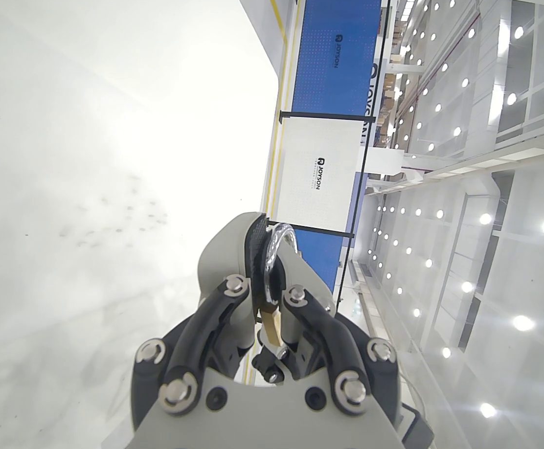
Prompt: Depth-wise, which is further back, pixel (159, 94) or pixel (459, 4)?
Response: pixel (459, 4)

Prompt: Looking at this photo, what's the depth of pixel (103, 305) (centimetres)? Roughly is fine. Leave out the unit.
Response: 22

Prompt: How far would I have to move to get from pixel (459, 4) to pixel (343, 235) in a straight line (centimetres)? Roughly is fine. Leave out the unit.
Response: 606

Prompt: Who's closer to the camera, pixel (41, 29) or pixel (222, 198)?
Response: pixel (41, 29)

